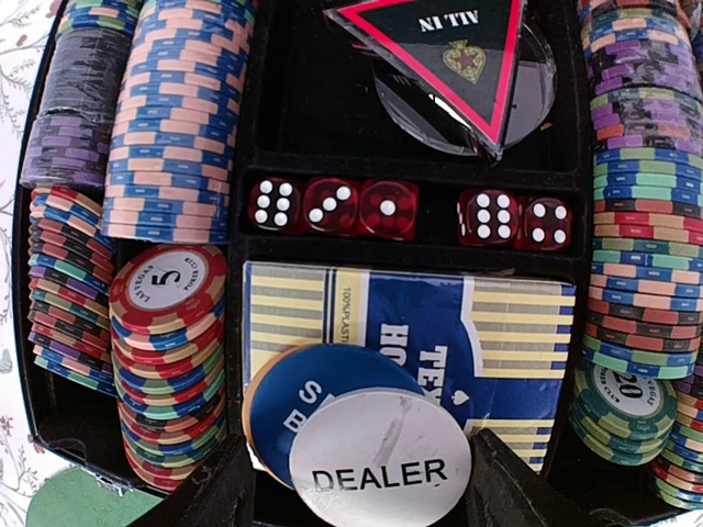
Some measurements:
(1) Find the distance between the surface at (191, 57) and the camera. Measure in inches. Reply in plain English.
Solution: The surface at (191, 57) sits about 3.3 inches away.
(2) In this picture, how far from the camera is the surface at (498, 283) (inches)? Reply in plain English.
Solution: Roughly 3.6 inches.
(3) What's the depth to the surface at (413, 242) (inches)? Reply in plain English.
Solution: About 4.4 inches from the camera.
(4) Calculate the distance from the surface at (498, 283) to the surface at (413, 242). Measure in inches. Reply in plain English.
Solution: 1.2 inches or so.
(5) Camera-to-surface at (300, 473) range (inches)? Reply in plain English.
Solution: Roughly 3.4 inches from the viewpoint.
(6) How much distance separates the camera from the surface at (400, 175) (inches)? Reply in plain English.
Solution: Around 4.0 inches.
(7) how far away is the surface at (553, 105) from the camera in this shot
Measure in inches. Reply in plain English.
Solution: About 4.1 inches.
